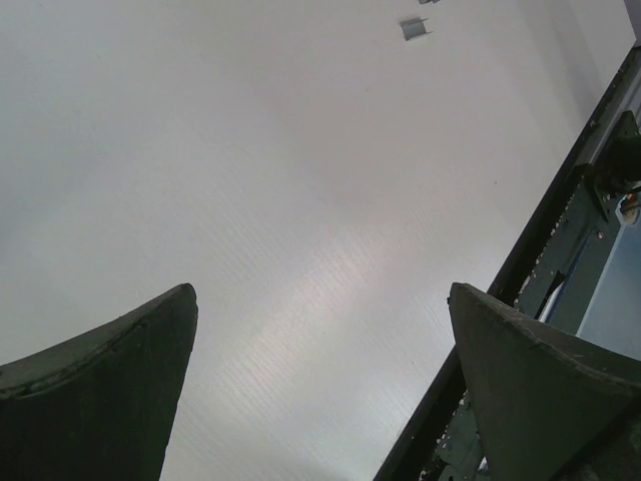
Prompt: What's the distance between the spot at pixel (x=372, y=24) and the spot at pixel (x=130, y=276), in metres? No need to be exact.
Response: About 0.28 metres

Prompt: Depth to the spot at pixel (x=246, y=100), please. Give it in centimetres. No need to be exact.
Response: About 29 centimetres

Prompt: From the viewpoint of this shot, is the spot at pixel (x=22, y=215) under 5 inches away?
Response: No

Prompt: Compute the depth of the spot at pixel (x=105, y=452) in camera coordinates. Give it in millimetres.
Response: About 88 millimetres

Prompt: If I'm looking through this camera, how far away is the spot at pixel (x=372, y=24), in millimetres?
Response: About 363 millimetres

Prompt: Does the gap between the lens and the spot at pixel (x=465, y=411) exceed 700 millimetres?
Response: No

